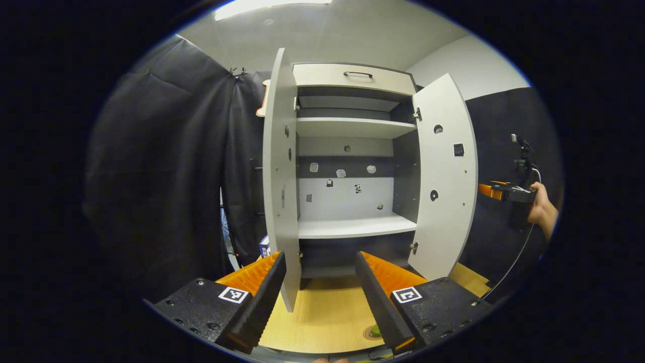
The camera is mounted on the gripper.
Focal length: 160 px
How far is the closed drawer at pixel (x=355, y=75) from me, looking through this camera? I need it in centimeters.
Approx. 47.9 cm
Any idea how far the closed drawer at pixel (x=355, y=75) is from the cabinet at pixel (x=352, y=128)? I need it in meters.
Approx. 0.259 m
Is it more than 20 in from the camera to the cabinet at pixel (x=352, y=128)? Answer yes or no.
Yes
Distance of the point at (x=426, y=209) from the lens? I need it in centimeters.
Approx. 47.5 cm
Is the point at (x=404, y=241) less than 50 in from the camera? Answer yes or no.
Yes
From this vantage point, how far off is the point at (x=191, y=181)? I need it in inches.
Approx. 19.9 in
